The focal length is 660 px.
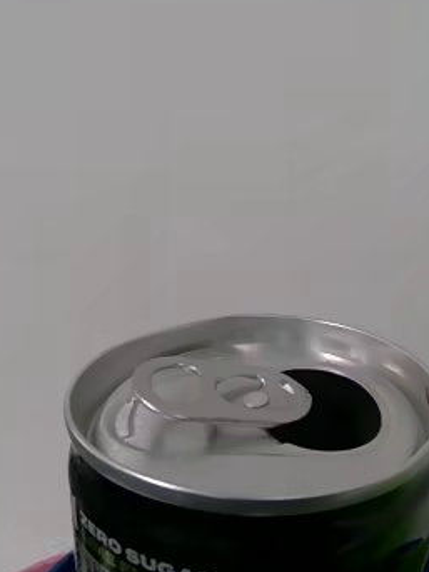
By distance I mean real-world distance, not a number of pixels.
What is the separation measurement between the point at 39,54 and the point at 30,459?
0.309m

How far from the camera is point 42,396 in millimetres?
478

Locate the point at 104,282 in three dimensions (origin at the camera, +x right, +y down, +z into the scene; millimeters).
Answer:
(-63, -1, 384)

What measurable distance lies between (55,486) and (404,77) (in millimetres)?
404

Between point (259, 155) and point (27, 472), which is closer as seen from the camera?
point (259, 155)

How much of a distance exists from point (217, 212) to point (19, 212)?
17.8 centimetres

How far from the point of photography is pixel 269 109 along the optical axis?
10.71 inches

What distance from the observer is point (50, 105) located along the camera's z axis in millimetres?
377

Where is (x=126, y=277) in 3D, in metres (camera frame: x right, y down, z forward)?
(-0.048, -0.004, 0.368)

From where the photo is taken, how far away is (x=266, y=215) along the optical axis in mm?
286

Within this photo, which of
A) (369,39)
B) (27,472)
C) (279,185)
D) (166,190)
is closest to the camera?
(369,39)

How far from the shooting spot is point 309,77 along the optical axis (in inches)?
10.02

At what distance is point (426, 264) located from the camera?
0.776 ft

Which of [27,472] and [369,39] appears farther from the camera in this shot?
[27,472]

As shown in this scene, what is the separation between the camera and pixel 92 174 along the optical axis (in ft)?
1.200

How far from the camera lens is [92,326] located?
405mm

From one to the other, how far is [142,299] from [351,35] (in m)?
0.180

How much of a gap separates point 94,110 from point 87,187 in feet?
0.140

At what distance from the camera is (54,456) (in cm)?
49.1

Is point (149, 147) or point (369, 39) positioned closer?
point (369, 39)

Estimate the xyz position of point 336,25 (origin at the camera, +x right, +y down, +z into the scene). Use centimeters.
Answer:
(4.4, -9.4, 24.1)

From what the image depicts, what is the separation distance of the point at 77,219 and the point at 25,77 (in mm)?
85

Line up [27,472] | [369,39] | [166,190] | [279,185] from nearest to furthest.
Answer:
[369,39], [279,185], [166,190], [27,472]
